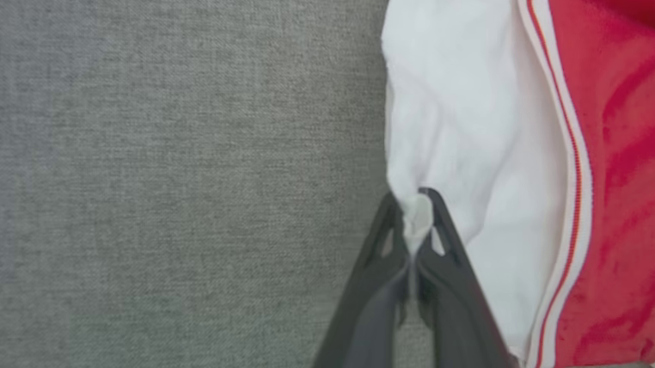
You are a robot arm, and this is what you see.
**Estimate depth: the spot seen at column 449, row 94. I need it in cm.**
About 15.1 centimetres

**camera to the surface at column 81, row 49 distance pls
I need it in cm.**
About 14.8 centimetres

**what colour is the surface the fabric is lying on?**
the surface is grey.

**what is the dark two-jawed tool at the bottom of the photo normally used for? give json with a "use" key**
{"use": "gripping and picking things up"}

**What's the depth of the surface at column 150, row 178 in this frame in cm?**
About 14.7 centimetres

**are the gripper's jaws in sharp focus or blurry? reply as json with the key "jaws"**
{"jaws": "blurry"}

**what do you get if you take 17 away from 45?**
it's 28

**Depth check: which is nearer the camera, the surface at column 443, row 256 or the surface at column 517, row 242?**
The surface at column 443, row 256

